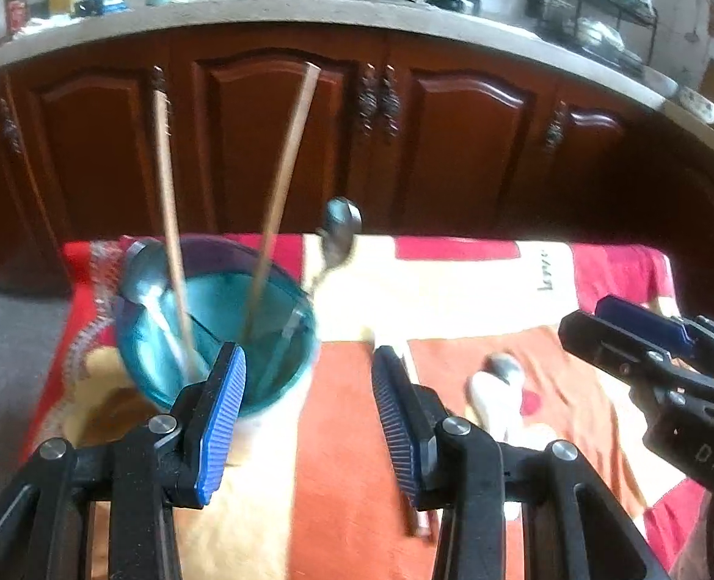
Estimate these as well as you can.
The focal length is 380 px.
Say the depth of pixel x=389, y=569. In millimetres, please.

Somewhere near 219 millimetres.

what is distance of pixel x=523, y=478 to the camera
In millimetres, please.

Estimated at 72 millimetres.

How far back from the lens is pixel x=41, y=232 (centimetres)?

The camera is 72.1 centimetres from pixel x=41, y=232.

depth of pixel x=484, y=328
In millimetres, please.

Maybe 398 millimetres.

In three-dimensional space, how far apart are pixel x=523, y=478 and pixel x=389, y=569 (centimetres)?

It's about 21.9 centimetres.

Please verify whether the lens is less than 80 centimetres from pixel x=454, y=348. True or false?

True

